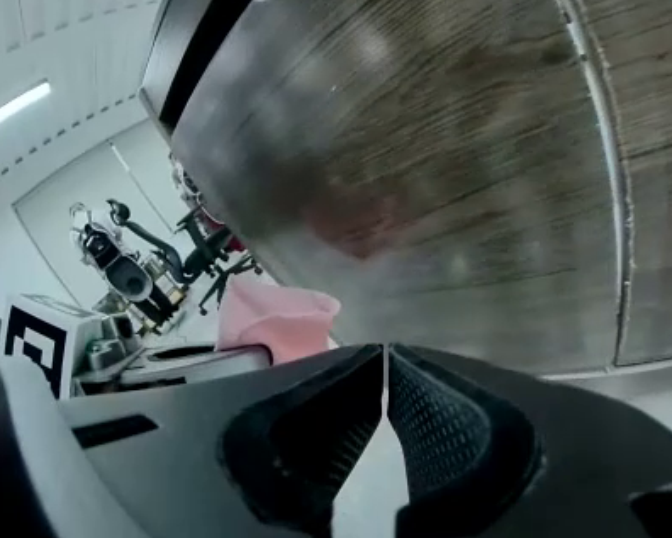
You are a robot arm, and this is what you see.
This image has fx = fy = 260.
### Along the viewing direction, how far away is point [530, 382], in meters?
0.066 meters

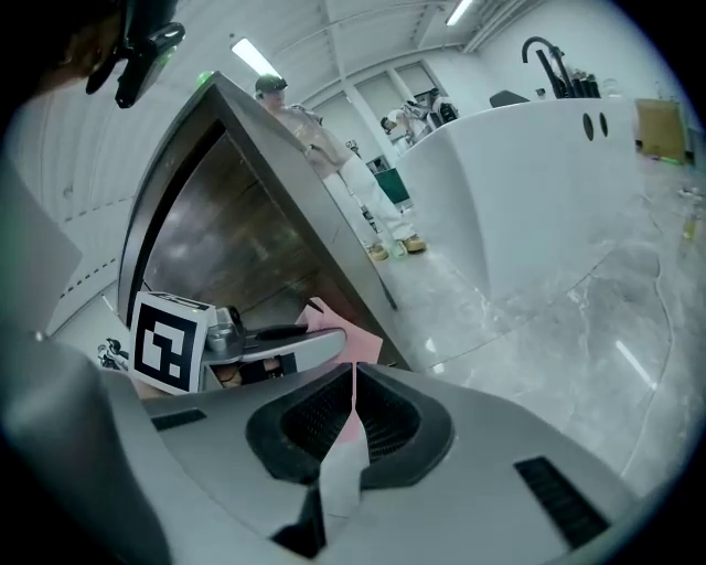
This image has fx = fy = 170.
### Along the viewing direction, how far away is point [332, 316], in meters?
0.176 meters

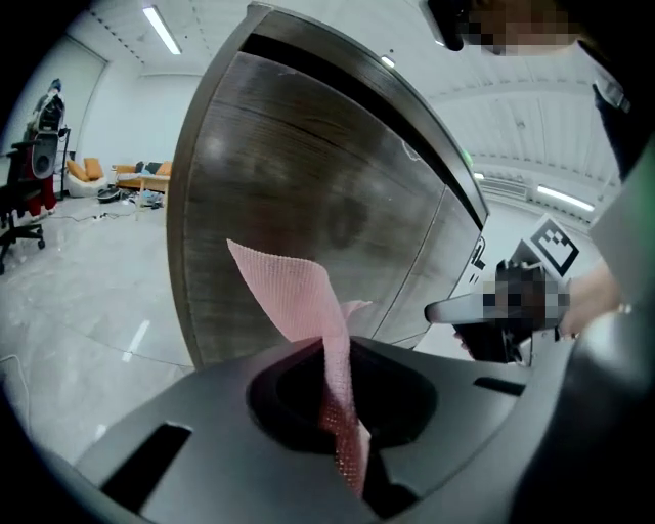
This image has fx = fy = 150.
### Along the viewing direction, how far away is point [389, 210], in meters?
0.211 meters

